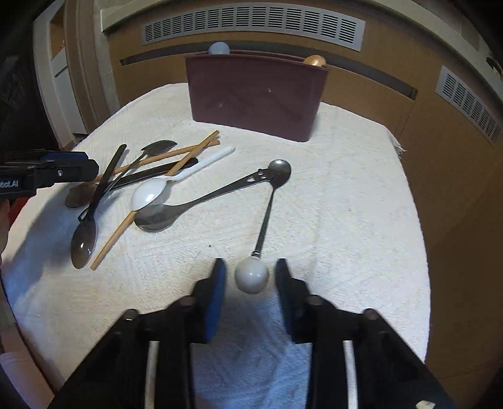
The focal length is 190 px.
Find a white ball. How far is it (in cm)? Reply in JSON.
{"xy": [252, 273], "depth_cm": 11.3}
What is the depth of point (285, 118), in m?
0.216
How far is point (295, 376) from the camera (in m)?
0.085
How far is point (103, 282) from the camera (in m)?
0.112
